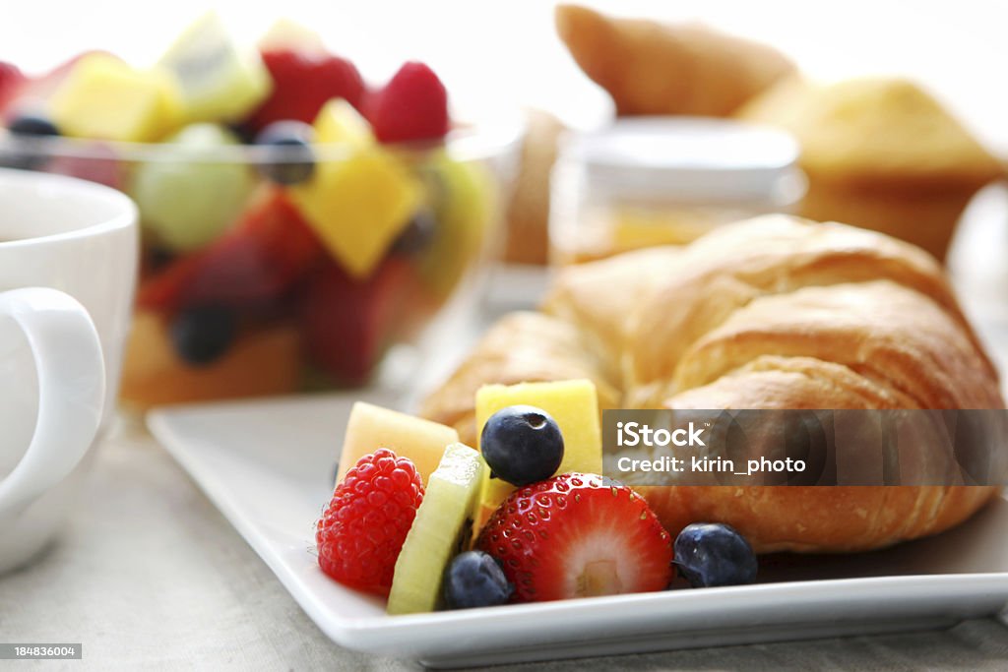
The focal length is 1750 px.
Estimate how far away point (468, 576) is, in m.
0.304
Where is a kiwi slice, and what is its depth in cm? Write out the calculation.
Position in the image: (436, 530)
Opposite edges: (405, 613), (469, 448)
Size in pixels = √((469 − 405)² + (613 − 448)²) = 177 px
Physical size ≈ 3.2 cm
Depth = focal length × physical size ÷ size in pixels = 1750 × 3.2 ÷ 177 = 31.6 cm
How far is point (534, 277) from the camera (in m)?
0.545
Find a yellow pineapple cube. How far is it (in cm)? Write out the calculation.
Position in the image: (357, 194)
Opposite edges: (341, 100), (369, 274)
Size in pixels = √((369 − 341)² + (274 − 100)²) = 176 px
Physical size ≈ 4.2 cm
Depth = focal length × physical size ÷ size in pixels = 1750 × 4.2 ÷ 176 = 41.8 cm
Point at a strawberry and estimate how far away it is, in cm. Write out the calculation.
Position in the image: (579, 539)
Opposite edges: (479, 533), (671, 547)
Size in pixels = √((671 − 479)² + (547 − 533)²) = 193 px
Physical size ≈ 3.5 cm
Depth = focal length × physical size ÷ size in pixels = 1750 × 3.5 ÷ 193 = 31.7 cm
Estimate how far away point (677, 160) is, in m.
0.472
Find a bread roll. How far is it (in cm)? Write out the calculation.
Position in the image: (758, 357)
Opposite edges: (496, 329), (1000, 397)
Size in pixels = √((1000 − 496)² + (397 − 329)²) = 509 px
Physical size ≈ 10.5 cm
Depth = focal length × physical size ÷ size in pixels = 1750 × 10.5 ÷ 509 = 36.1 cm
